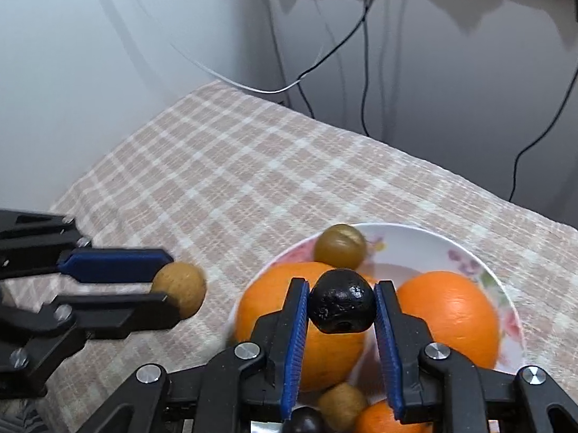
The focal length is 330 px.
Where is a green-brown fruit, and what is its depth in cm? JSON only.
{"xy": [342, 246], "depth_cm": 19.1}
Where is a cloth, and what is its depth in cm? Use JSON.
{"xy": [231, 177], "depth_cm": 31.8}
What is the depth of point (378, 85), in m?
0.473
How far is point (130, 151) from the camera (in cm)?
38.0
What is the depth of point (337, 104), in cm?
56.5
